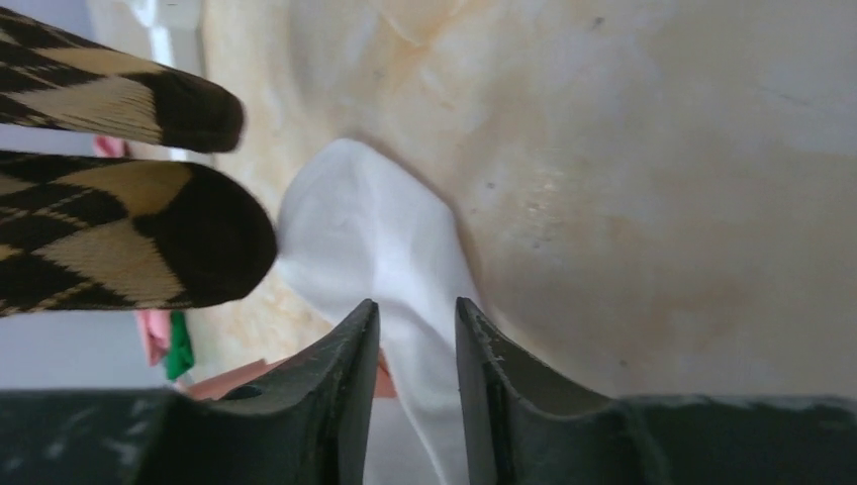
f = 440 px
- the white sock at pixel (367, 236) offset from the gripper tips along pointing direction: 41 mm
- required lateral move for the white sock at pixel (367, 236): left
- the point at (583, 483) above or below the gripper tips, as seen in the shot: below
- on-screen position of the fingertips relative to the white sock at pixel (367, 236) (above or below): below
